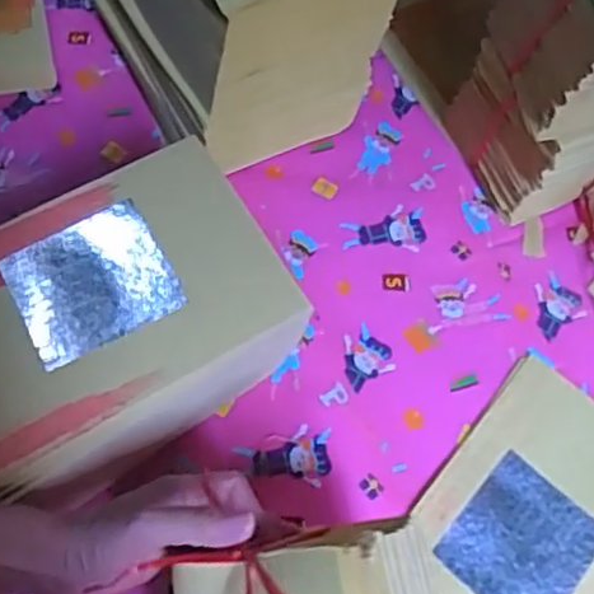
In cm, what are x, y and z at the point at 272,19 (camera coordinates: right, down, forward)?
(-1.7, -19.5, 55.3)

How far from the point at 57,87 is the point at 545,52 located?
437 millimetres

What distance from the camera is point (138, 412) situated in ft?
1.675

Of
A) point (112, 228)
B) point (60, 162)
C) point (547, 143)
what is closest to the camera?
point (112, 228)

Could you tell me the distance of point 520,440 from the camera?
685 mm

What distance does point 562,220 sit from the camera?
764mm

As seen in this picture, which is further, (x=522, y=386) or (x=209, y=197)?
(x=522, y=386)

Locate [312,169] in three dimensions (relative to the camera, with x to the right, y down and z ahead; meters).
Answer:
(0.014, -0.118, 0.749)

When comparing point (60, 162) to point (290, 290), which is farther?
point (60, 162)

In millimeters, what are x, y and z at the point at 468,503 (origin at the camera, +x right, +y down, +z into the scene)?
(129, 154, 663)

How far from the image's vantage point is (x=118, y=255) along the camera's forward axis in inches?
21.52

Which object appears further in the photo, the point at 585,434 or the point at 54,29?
the point at 54,29

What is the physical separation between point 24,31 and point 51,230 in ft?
0.854

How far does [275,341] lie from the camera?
0.569m

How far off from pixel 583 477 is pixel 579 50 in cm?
32.8

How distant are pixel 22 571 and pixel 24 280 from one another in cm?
18.1

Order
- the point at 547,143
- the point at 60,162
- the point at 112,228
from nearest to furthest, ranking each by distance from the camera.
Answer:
1. the point at 112,228
2. the point at 547,143
3. the point at 60,162

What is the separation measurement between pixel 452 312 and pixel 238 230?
23.5 centimetres

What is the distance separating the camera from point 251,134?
2.216 feet

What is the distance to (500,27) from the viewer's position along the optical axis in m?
0.657

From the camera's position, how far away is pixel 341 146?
765 mm

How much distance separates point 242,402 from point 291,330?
0.126 metres

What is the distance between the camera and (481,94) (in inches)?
27.96
